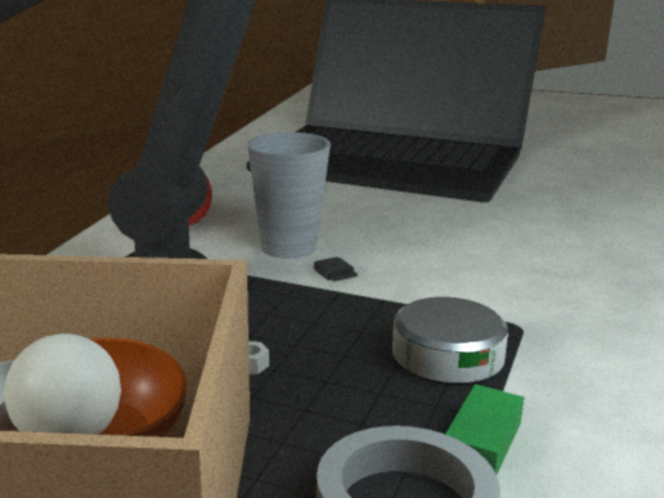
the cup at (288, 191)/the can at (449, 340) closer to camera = can
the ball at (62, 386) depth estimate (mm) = 390
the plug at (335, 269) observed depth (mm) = 797
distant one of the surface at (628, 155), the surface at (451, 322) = surface at (628, 155)
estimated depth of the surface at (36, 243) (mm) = 2676
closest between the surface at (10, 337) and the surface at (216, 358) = surface at (216, 358)
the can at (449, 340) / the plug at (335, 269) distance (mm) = 197
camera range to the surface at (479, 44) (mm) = 1202
